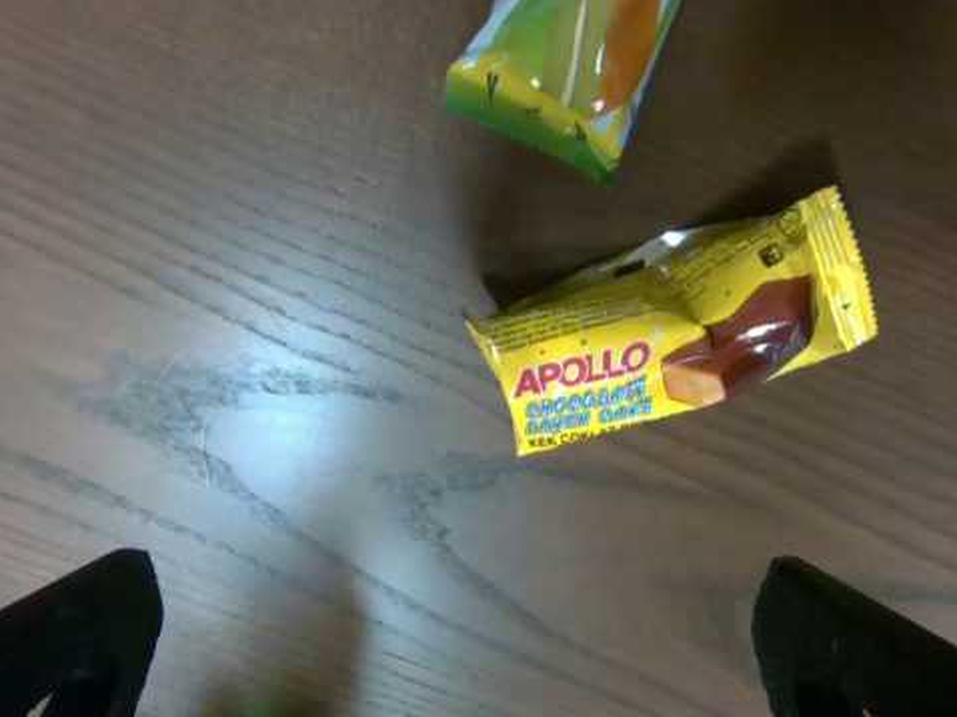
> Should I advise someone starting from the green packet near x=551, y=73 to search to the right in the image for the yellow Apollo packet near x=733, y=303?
yes
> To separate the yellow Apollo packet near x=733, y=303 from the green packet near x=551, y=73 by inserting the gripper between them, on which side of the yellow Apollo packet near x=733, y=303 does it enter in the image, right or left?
left
